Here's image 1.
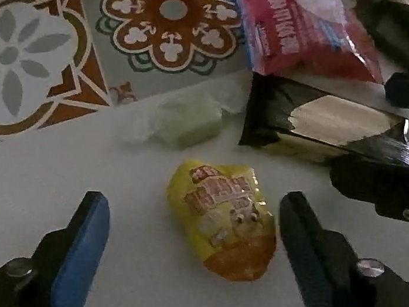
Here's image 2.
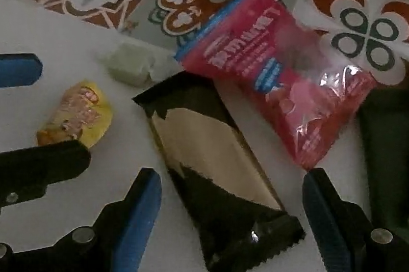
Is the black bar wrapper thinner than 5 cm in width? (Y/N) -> Y
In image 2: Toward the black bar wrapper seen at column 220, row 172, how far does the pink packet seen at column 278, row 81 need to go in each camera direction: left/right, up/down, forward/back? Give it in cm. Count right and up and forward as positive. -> [-2.3, -3.6, -0.3]
